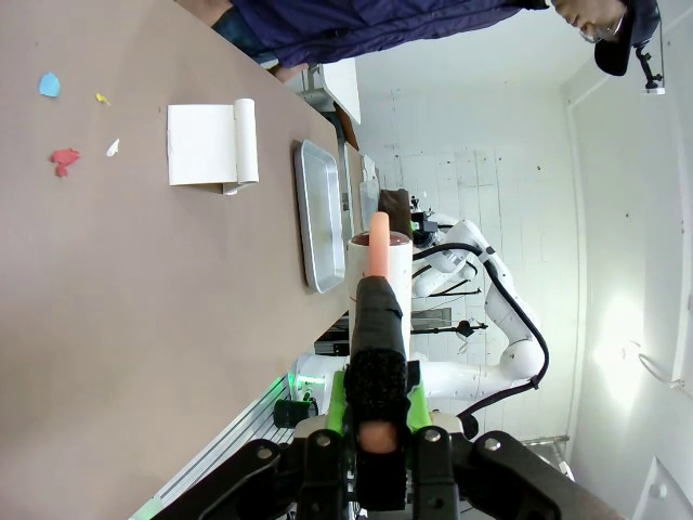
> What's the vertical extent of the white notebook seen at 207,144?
3 inches
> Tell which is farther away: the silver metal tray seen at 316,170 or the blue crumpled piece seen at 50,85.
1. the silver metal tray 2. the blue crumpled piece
1. the silver metal tray
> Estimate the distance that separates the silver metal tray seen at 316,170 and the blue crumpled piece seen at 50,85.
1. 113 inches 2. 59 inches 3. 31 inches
3. 31 inches
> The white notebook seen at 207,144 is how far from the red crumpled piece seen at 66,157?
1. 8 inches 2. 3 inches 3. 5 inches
1. 8 inches
